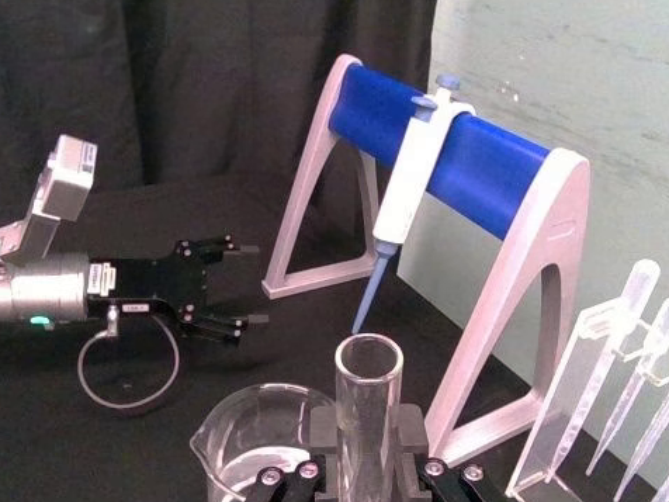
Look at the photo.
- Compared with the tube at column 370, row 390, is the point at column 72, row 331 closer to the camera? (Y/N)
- N
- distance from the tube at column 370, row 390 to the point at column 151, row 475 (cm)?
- ~37.1 centimeters
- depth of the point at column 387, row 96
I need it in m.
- ~0.503 meters
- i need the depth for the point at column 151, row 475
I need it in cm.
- ~43.8 centimeters
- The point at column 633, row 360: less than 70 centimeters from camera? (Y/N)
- Y
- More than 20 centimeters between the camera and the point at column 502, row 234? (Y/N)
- Y
